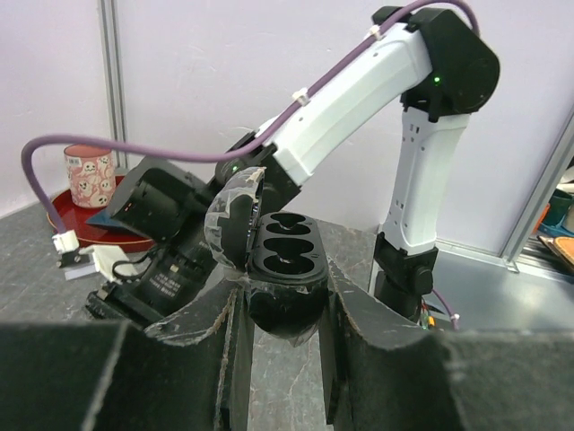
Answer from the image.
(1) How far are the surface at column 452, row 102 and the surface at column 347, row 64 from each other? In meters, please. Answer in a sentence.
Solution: I'd say 0.115 metres.
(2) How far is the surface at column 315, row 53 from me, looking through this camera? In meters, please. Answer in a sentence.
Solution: The surface at column 315, row 53 sits about 0.733 metres away.
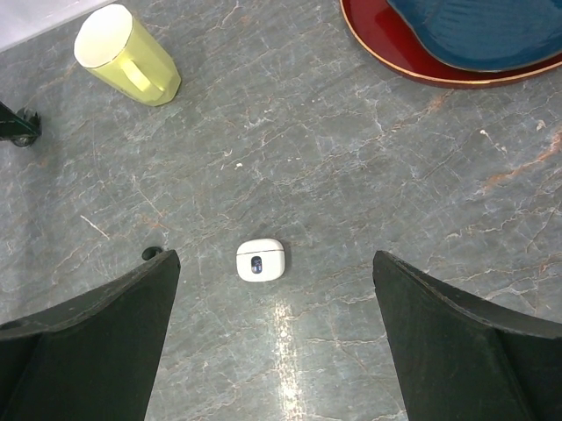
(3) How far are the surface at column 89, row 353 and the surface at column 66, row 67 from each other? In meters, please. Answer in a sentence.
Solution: I'd say 0.654 metres.
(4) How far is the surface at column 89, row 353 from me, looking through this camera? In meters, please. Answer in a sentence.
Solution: The surface at column 89, row 353 sits about 0.079 metres away.
